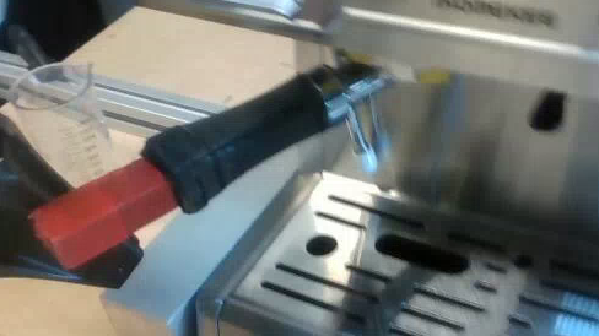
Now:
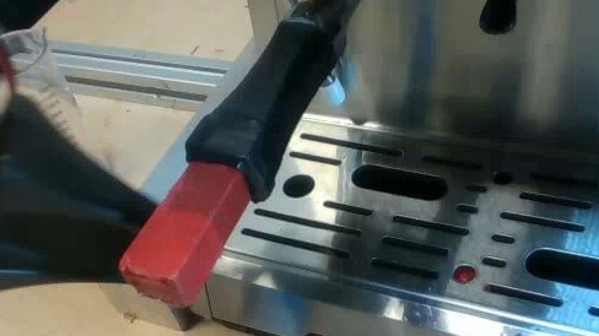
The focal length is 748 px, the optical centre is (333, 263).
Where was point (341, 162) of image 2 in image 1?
[365, 227]
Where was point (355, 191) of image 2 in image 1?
[377, 258]
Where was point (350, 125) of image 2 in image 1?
[381, 194]
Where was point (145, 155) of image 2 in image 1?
hidden
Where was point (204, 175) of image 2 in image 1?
moved
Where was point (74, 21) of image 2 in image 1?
[112, 59]
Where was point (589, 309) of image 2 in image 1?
out of view
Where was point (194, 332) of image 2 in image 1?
out of view
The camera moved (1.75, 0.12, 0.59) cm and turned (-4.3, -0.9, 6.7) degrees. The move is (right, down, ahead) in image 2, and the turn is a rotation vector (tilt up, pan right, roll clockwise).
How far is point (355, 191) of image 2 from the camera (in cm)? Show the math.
Same point in image 1: (377, 258)
Lens distortion: small
With the camera's turn undone = (377, 258) rotated by (4.3, 0.9, -6.7) degrees = (385, 196)
Parallax in x = 385 - 355 = 30 px
Pixels from centre = 385 - 333 = 52 px
Depth = (focal length · move right - pixels from centre · move ahead) / parallax = (748 · 1.75 - 52 · 0.59) / 30 = (1309 - 30.68) / 30 = 1278.32 / 30 = 42.6 cm
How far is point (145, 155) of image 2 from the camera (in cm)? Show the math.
Same point in image 1: hidden, so can't triangulate
Estimated depth ≈ 56.8 cm
